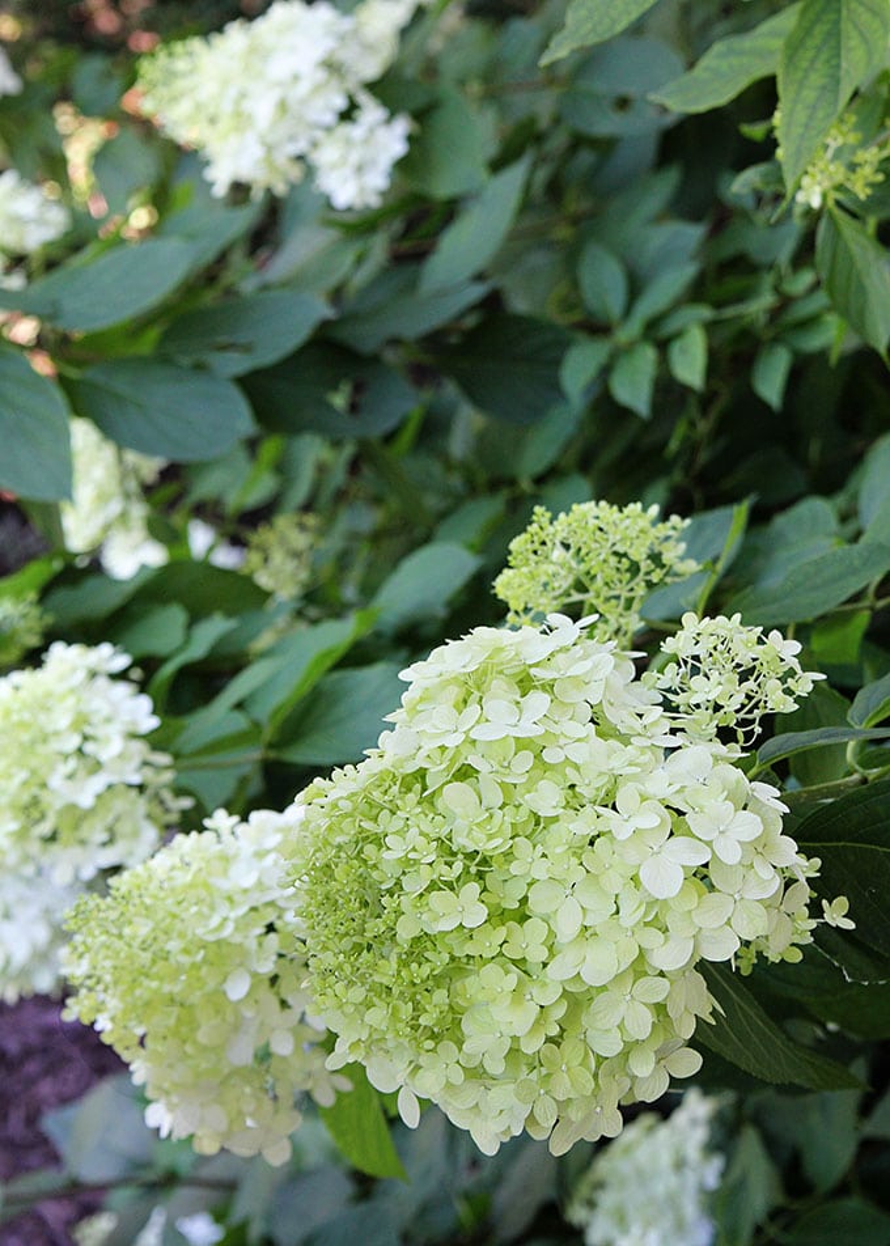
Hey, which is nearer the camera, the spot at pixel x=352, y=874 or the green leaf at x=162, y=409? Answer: Between the spot at pixel x=352, y=874 and the green leaf at x=162, y=409, the lens is nearest to the spot at pixel x=352, y=874.
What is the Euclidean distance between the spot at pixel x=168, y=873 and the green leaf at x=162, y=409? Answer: The direct distance between the spot at pixel x=168, y=873 and the green leaf at x=162, y=409 works out to 0.340 m.
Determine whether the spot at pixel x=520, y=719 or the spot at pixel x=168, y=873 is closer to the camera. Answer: Between the spot at pixel x=520, y=719 and the spot at pixel x=168, y=873, the one that comes first in depth is the spot at pixel x=520, y=719.
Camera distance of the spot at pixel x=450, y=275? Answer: The spot at pixel x=450, y=275 sits 0.968 m from the camera.
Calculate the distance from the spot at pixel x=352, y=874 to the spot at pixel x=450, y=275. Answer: The distance separating the spot at pixel x=352, y=874 and the spot at pixel x=450, y=275 is roughly 0.515 m.
